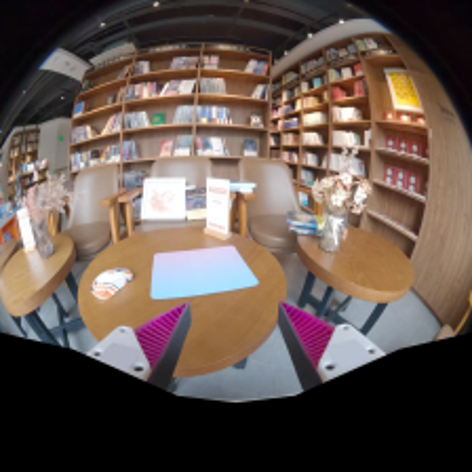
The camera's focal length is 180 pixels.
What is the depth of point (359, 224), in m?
1.84
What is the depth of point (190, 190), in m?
1.15
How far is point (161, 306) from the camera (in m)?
0.35
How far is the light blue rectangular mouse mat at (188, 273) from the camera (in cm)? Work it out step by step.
Real span: about 25.4 cm
Endpoints: (152, 277), (247, 267)
Apparent span = sqrt((247 - 152)^2 + (277 - 267)^2) = 96 px
Distance from the camera = focal length * real span / apparent span = 180 * 25.4 / 96 = 47.6 cm
